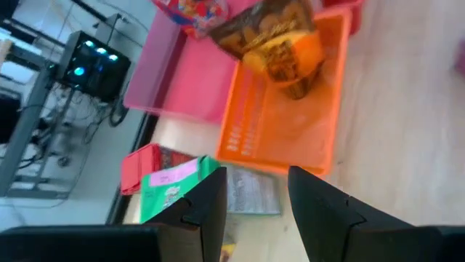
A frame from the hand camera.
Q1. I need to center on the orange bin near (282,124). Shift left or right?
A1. That's right.

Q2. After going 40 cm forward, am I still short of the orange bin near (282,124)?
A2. no

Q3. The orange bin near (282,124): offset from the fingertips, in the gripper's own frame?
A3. Move the gripper 4.5 cm to the right, 2.7 cm down and 16.0 cm forward.

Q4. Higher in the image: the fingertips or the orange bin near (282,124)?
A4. The orange bin near (282,124) is higher in the image.

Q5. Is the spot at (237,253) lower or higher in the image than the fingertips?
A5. In the image, the spot at (237,253) appears lower than the fingertips.

